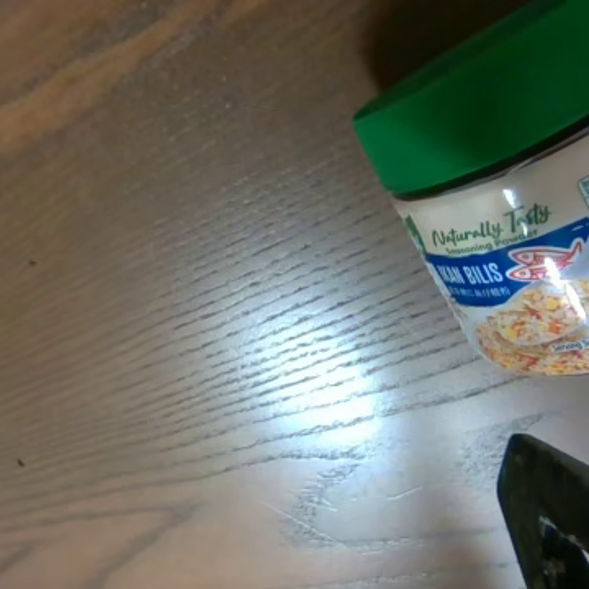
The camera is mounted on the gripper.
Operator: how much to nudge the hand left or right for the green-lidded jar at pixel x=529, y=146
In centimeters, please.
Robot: Just about 6.5 cm to the right.
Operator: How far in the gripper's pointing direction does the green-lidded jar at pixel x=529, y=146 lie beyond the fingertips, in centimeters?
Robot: Roughly 4.3 cm ahead of the tips.
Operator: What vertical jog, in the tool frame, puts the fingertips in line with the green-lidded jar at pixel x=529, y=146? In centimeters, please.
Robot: Go 5.3 cm up.
